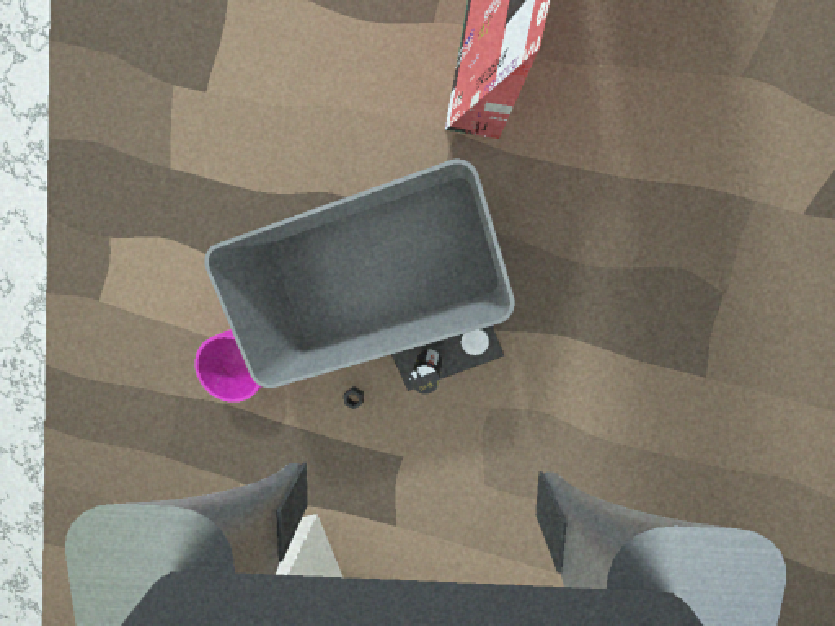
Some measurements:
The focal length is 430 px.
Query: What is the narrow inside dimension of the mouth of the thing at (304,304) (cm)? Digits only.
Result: 7.6
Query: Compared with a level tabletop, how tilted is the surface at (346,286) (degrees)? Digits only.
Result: 0
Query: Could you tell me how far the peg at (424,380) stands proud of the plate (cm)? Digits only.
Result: 3.2
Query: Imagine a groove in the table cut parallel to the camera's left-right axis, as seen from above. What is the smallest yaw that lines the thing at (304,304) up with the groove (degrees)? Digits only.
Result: 18
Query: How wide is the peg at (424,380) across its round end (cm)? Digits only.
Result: 1.7
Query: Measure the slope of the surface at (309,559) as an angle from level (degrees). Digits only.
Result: 90
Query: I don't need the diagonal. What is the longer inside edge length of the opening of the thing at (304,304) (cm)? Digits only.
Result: 13.9
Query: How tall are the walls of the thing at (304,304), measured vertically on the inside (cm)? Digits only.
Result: 7.3
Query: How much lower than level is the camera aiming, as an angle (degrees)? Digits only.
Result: 76
